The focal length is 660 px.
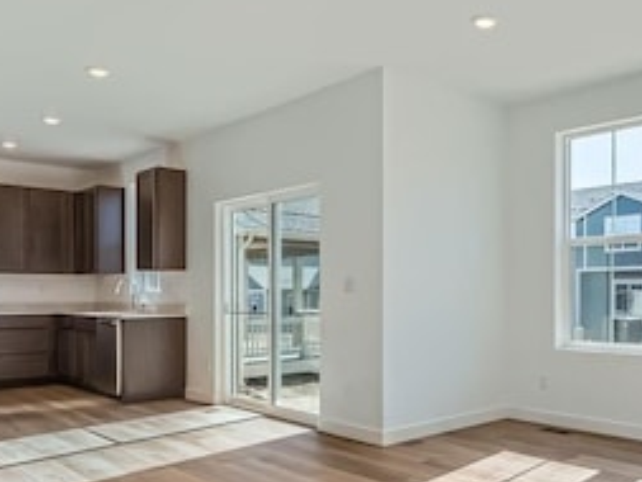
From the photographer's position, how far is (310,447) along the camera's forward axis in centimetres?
484

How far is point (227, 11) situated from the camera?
13.7 feet

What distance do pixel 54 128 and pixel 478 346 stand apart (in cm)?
480

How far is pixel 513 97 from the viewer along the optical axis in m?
5.53

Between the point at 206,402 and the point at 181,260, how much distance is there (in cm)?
156

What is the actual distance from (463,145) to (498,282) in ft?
4.07

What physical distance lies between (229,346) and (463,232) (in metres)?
2.76

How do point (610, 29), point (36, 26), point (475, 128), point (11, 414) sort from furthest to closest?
point (11, 414), point (475, 128), point (36, 26), point (610, 29)

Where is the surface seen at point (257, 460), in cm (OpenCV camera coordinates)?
(-39, 151, 456)

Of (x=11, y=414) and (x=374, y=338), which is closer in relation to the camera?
(x=374, y=338)

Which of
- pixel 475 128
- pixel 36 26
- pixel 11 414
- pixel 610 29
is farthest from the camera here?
pixel 11 414

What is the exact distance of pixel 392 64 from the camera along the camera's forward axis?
493cm

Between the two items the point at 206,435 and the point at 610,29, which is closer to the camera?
the point at 610,29

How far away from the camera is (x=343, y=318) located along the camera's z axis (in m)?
5.25

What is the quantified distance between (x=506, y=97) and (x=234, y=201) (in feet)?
9.24

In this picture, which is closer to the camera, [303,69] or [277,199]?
[303,69]

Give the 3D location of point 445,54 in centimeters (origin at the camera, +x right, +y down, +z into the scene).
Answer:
(91, -129, 465)

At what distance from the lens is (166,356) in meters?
7.45

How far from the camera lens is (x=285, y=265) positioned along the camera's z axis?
6203 mm

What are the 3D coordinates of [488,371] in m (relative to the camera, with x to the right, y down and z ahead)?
(1.49, 1.15, 5.50)

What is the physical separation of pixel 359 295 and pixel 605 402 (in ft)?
6.95

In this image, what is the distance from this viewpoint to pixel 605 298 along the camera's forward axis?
16.2 feet

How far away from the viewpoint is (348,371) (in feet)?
17.0
